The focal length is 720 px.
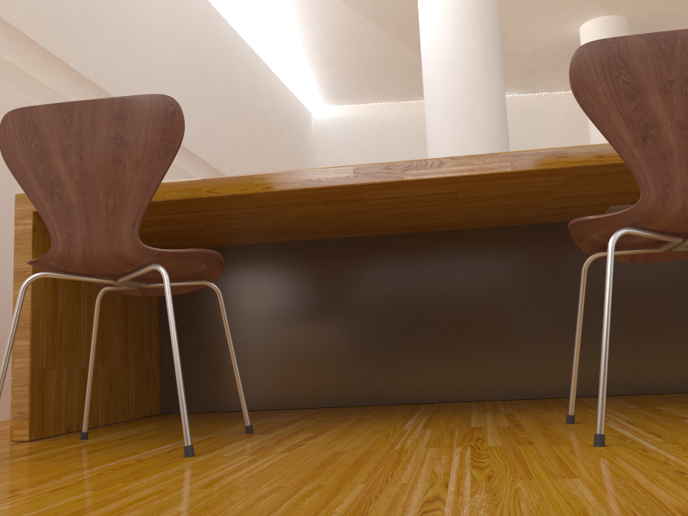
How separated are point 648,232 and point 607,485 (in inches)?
22.3

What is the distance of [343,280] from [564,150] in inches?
39.0

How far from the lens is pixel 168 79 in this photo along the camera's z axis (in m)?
4.18

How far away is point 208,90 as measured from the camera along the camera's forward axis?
15.9 ft

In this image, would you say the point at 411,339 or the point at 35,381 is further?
the point at 411,339

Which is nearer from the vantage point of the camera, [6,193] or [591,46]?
[591,46]

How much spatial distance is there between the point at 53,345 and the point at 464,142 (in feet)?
7.49

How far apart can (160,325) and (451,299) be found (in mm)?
997

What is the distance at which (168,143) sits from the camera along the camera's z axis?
55.2 inches

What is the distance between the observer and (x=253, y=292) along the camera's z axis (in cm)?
244

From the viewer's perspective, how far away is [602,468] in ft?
3.10

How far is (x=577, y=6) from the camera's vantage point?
5.99 meters

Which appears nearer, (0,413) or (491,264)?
(491,264)

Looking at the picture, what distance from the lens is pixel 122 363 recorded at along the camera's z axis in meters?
2.21

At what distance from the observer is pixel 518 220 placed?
2.23 metres

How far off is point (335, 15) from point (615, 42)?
5183 mm

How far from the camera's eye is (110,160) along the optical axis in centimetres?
141

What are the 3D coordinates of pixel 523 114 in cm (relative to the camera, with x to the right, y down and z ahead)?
(201, -161, 794)

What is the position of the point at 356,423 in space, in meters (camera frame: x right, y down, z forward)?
(0.03, 0.41, 1.75)

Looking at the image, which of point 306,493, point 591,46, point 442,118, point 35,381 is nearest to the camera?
point 306,493

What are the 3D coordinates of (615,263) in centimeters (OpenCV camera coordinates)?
(86, 2, 224)

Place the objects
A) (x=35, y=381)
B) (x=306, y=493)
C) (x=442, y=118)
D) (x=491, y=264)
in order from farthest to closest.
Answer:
1. (x=442, y=118)
2. (x=491, y=264)
3. (x=35, y=381)
4. (x=306, y=493)

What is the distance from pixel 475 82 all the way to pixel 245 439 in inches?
100.0
